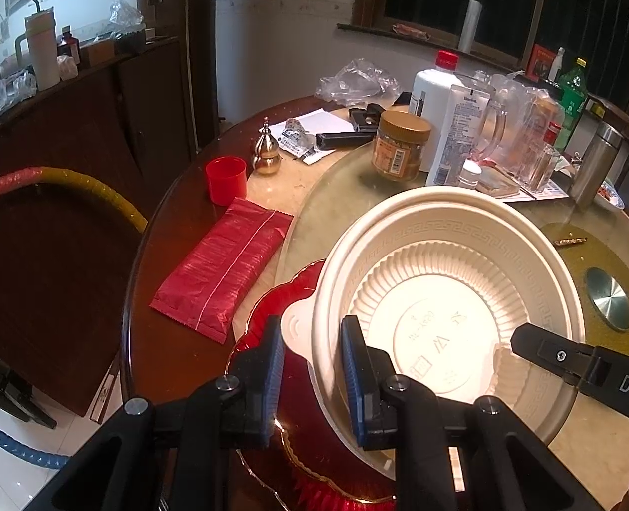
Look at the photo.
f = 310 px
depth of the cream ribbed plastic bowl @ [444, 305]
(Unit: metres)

0.17 metres

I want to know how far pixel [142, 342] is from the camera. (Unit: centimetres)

25 centimetres

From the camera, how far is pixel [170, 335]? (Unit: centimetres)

26 centimetres

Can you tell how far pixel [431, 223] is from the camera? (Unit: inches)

6 inches

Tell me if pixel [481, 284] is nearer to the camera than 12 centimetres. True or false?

false

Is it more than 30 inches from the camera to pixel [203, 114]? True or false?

true

